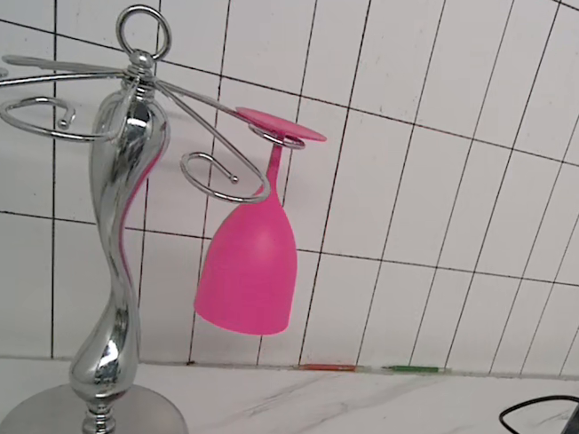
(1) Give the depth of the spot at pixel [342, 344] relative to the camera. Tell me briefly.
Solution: 77.6 centimetres.
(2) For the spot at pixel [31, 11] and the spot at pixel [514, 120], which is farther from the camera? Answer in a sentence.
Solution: It's the spot at pixel [514, 120].
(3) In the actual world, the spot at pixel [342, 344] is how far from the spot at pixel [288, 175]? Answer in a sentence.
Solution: My estimate is 22.4 centimetres.
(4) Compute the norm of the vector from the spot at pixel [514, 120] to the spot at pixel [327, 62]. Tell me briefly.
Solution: Best guess: 23.3 centimetres.
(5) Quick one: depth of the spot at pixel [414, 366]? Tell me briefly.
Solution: About 80.8 centimetres.
